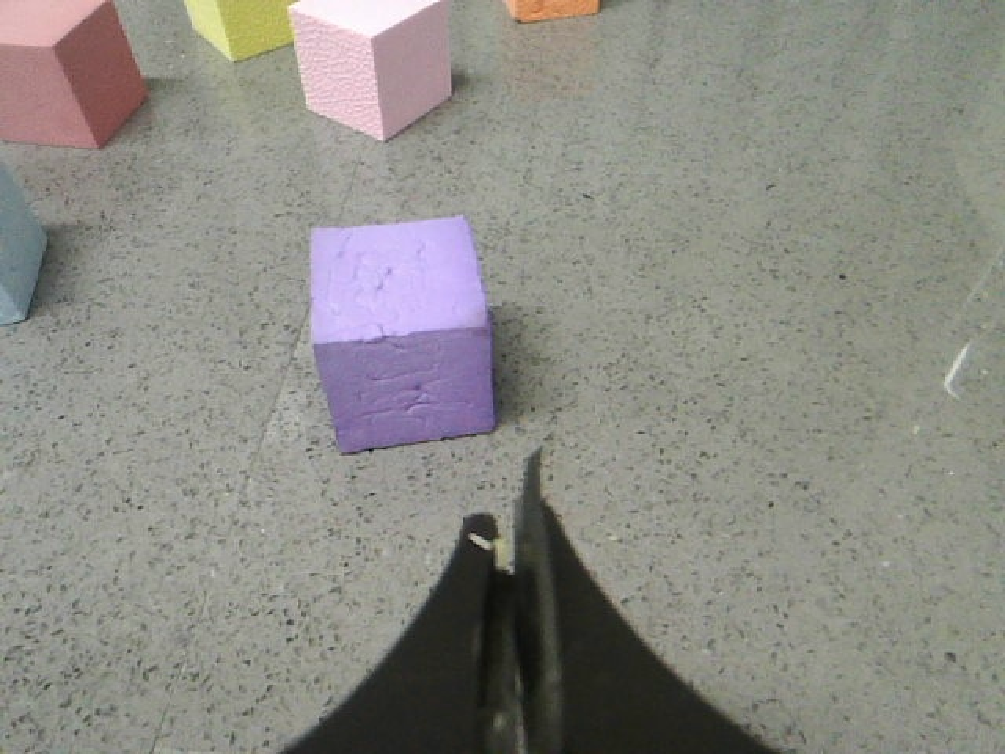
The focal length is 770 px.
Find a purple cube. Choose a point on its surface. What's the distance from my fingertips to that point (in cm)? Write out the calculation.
Where the fingertips would meet: pixel (517, 571), depth ≈ 11.7 cm
Purple cube: pixel (399, 310), depth ≈ 25.8 cm
Forward = object depth − fingertip depth = 25.8 − 11.7 = 14.1 cm
Right of the fingertips ≈ -3.6 cm
Down from the fingertips ≈ -4.8 cm
Distance = √(forward² + right² + down²) = √(14.1² + (-3.6)² + (-4.8)²) = 15.3 cm
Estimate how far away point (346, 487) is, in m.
0.280
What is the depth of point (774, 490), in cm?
27.6
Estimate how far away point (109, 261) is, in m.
0.368
